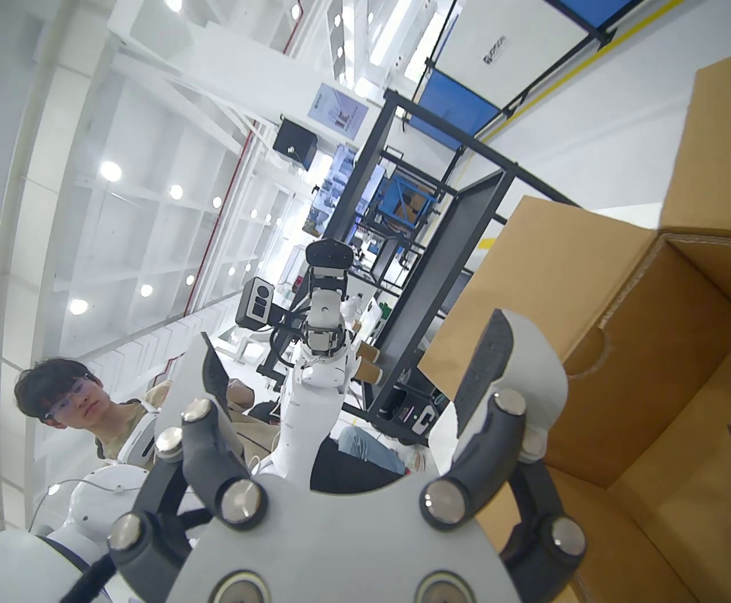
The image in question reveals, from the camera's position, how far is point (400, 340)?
2.727 feet

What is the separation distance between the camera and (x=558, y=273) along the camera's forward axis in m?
0.25

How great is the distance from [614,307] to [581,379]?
66mm

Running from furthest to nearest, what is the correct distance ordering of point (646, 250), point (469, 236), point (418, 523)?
point (469, 236), point (646, 250), point (418, 523)

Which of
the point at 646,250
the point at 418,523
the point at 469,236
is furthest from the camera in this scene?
the point at 469,236

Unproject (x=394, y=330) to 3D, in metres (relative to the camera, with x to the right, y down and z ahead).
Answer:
(0.135, 0.090, 0.949)

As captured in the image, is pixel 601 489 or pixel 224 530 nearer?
pixel 224 530

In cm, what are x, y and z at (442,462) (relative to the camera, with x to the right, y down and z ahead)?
(18.1, 32.1, 56.9)

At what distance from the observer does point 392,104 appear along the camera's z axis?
0.62m

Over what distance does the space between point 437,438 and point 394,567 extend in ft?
2.19

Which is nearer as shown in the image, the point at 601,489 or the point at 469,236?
the point at 601,489

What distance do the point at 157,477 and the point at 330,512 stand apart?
4.9 cm

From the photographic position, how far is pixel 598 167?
4.447ft

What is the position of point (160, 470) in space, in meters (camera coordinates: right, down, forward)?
(-0.053, 0.045, 0.075)

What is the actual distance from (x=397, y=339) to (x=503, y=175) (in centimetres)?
53.5

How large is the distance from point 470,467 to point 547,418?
2.7 centimetres

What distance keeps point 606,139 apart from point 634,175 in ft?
1.38

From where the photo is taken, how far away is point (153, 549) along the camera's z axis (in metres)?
0.06

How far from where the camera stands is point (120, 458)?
2.495 ft

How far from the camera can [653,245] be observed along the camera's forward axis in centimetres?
20.1

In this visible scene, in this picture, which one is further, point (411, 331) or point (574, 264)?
point (411, 331)

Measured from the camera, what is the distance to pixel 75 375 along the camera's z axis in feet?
2.72

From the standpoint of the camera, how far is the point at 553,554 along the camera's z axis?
6.0 cm
